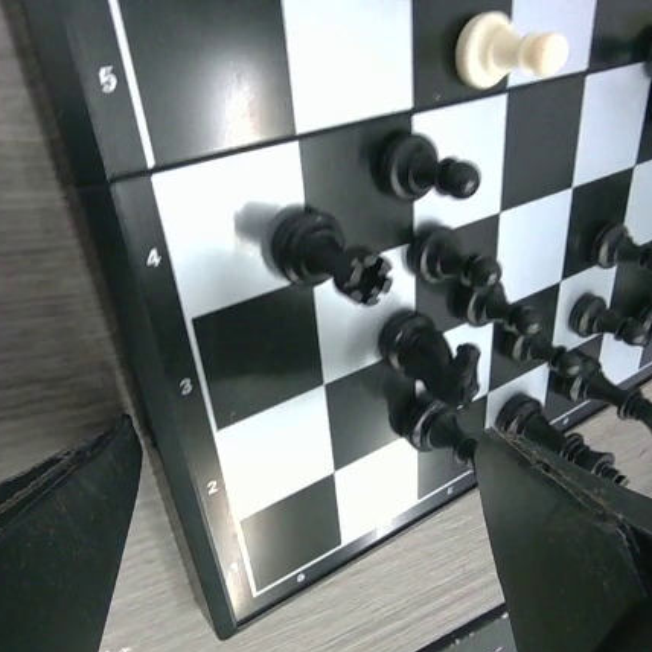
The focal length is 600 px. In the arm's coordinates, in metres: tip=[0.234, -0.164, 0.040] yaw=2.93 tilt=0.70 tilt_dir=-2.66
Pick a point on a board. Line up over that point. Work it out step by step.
Board: at (209, 115)
Going straight down, the gripper lands at: (287, 421)
Gap right in the image ≈ -0.017 m
Gap up in the image ≈ 0.076 m
Image right, in the arm's axes = (cos(yaw), sin(yaw)) = (cos(2.93), sin(2.93)) = (-0.978, 0.210)
Image up, in the arm's axes = (-sin(yaw), cos(yaw)) = (-0.210, -0.978)
Move = gap right * image right + gap up * image up = -0.017 * (-0.978, 0.210) + 0.076 * (-0.210, -0.978) = (0.001, -0.078) m
New position = tip + move = (0.234, -0.164) + (0.001, -0.078) = (0.235, -0.242) m
Length of the move = sqrt(0.001^2 + (-0.078)^2) = 0.078 m
Already lined up (within 0.02 m)? 0.078 >= 0.02, so no
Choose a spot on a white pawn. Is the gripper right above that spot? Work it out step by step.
White pawn: at (491, 49)
Going straight down, the gripper lands at: (287, 421)
Gap right in the image ≈ 0.049 m
Gap up in the image ≈ 0.088 m
Image right, in the arm's axes = (cos(yaw), sin(yaw)) = (cos(2.93), sin(2.93)) = (-0.978, 0.210)
Image up, in the arm's axes = (-sin(yaw), cos(yaw)) = (-0.210, -0.978)
Move = gap right * image right + gap up * image up = 0.049 * (-0.978, 0.210) + 0.088 * (-0.210, -0.978) = (-0.066, -0.076) m
New position = tip + move = (0.234, -0.164) + (-0.066, -0.076) = (0.168, -0.240) m
Length of the move = sqrt((-0.066)^2 + (-0.076)^2) = 0.101 m
Lined up (within 0.02 m)? 0.101 >= 0.02, so no
